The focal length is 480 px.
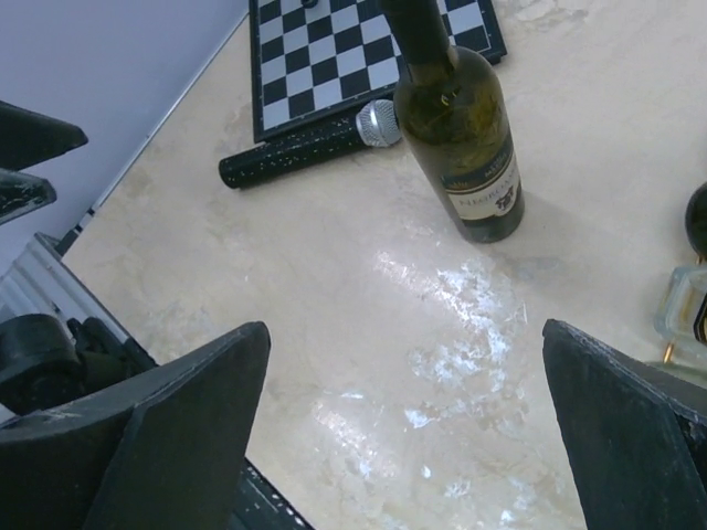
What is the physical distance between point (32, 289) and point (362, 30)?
1.878 feet

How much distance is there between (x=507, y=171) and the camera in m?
0.36

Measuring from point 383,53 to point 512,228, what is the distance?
276 millimetres

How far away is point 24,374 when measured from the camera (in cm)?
46.2

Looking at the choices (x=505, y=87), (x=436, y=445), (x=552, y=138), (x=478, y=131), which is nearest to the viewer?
(x=478, y=131)

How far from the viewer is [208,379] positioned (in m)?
0.11

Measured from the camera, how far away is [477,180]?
0.35 metres

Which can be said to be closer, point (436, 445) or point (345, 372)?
point (436, 445)

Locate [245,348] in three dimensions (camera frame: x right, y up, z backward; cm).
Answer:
(-2.8, -2.2, -13.0)

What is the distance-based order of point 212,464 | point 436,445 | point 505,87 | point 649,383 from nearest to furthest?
point 649,383 → point 212,464 → point 436,445 → point 505,87

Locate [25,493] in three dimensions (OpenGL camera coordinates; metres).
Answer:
(-0.040, -0.028, -0.062)

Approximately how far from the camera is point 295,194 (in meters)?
0.59

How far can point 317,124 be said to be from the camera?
58.7 cm

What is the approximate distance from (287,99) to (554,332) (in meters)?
0.55

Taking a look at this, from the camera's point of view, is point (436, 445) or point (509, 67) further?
point (509, 67)

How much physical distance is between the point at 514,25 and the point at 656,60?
6.36 inches

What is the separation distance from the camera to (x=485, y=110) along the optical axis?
29.9cm

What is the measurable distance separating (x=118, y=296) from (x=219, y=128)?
25.6cm

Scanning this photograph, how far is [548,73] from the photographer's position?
0.50m

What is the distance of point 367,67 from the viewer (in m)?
0.58

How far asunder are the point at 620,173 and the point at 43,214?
2.489 ft

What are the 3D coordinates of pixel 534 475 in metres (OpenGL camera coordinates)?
(0.153, -0.178, -0.388)

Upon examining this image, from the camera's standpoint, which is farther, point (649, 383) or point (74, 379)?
point (74, 379)
